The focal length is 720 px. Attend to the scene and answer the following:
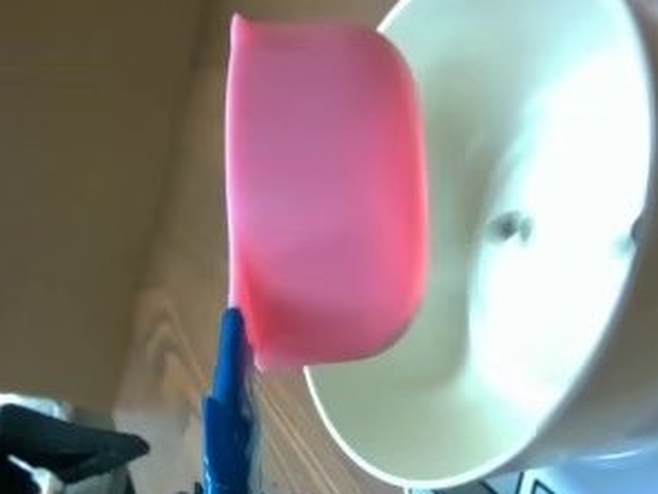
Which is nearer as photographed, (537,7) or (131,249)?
(537,7)

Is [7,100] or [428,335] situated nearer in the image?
[428,335]

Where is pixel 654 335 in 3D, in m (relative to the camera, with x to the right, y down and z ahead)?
(0.076, 0.021, 0.178)

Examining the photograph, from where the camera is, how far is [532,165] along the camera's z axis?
28.0 cm

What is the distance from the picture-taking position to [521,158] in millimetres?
285

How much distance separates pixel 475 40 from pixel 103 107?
74.8 cm

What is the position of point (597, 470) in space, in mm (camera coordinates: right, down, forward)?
(90, 76, 253)

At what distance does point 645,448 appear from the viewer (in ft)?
0.743

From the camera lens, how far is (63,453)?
13.83 inches

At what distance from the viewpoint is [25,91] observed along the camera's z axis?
0.876 meters

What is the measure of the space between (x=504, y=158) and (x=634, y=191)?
134mm

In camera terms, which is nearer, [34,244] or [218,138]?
[218,138]

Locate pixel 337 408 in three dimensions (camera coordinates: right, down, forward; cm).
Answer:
(0.2, 5.9, 26.2)

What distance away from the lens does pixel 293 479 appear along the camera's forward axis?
1.632 ft

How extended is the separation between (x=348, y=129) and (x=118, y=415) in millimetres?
961

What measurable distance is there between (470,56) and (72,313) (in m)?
0.829

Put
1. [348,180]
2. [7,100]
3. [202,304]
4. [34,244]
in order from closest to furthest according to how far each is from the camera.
1. [348,180]
2. [202,304]
3. [7,100]
4. [34,244]

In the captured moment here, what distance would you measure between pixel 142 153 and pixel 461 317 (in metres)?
0.734

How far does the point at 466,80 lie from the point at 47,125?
74.8 cm

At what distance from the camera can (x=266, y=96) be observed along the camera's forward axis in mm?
129

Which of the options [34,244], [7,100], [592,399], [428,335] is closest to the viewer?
[592,399]

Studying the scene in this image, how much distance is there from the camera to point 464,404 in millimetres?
272

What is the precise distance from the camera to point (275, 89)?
130 millimetres
